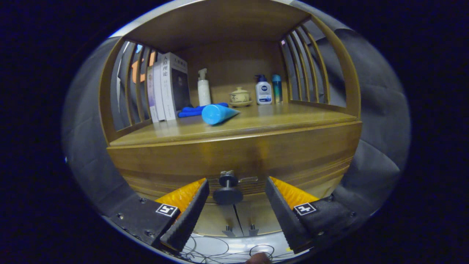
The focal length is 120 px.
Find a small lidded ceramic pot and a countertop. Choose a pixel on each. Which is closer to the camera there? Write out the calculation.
Small lidded ceramic pot: pixel (240, 95), depth: about 37.2 cm
Countertop: pixel (293, 123), depth: about 13.6 cm
Comparison: 13.6 < 37.2
Answer: countertop
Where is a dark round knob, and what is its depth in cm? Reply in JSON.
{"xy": [228, 191], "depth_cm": 10.6}
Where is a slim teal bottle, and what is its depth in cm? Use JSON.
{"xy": [277, 88], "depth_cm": 41.7}
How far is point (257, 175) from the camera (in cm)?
14.9
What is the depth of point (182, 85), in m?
0.36
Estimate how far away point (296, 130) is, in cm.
13.4
